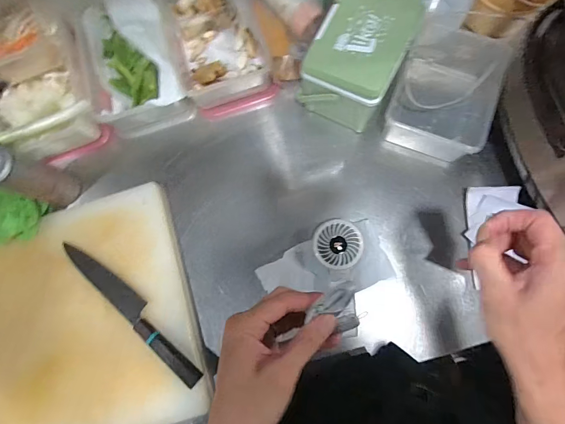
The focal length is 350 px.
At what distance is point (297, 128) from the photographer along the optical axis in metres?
0.676

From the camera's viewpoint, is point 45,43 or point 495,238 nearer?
point 495,238

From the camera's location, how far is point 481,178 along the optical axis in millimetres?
611

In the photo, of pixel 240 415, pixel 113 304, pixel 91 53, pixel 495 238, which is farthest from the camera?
pixel 91 53

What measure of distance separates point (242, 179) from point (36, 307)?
41.0cm

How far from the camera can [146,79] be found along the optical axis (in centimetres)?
65.6

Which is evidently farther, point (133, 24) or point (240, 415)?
point (133, 24)

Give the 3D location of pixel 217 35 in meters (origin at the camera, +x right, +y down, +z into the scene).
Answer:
(-0.124, -0.336, 0.670)

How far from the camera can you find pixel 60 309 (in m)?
0.609

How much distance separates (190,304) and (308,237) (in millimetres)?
232

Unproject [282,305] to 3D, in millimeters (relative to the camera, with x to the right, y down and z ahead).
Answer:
(0, 83, 315)

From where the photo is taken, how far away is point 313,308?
306 mm

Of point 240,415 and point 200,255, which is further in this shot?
point 200,255

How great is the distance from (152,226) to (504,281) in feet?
1.759

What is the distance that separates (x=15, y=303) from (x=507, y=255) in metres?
0.731

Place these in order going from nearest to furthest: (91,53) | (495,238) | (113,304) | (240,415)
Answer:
(240,415)
(495,238)
(113,304)
(91,53)

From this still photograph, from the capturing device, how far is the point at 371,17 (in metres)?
0.522

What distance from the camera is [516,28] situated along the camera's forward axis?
636 mm

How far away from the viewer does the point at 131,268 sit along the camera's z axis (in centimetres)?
61.1

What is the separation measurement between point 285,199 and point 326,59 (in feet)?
0.784

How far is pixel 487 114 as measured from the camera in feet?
1.838

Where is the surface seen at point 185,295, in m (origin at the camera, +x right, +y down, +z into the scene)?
(-0.166, 0.142, 0.611)

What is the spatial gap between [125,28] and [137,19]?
0.092 feet
